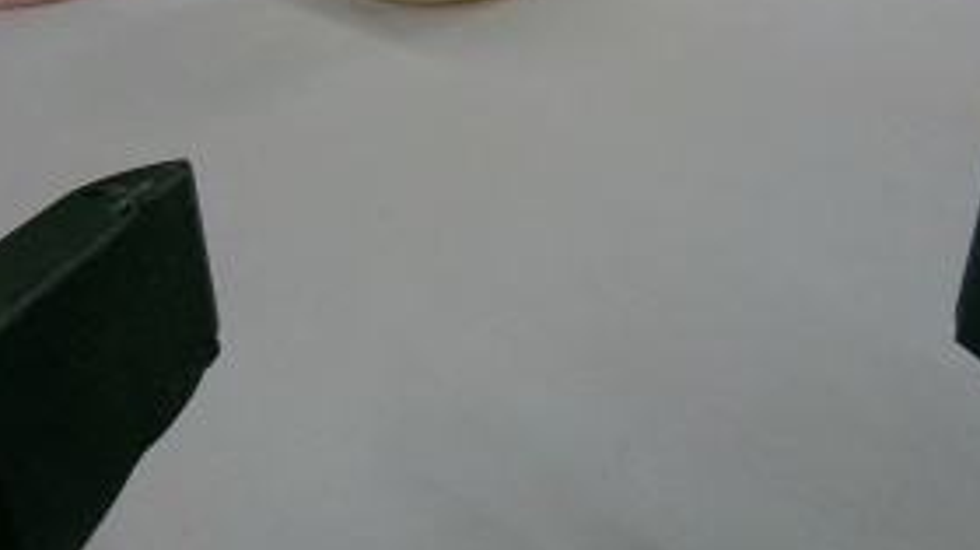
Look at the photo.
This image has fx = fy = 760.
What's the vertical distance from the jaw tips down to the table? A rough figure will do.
Approx. 62 mm

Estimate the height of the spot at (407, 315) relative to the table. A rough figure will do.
Approx. 0 mm

